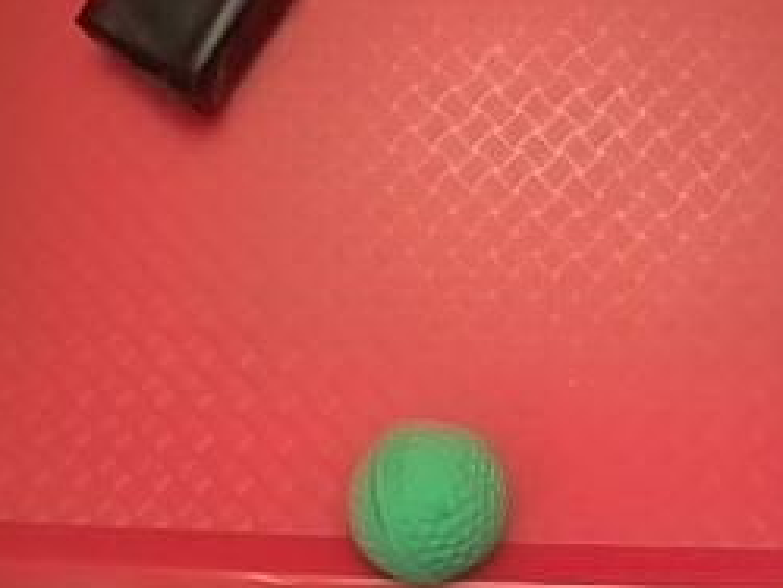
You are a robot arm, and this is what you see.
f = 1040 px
Which way the green ball moves to reach the red tray at <551, 136>, left or right in the image: right.
Considering only the image's vertical axis, the way the green ball lies from the red tray at <551, 136> is down.
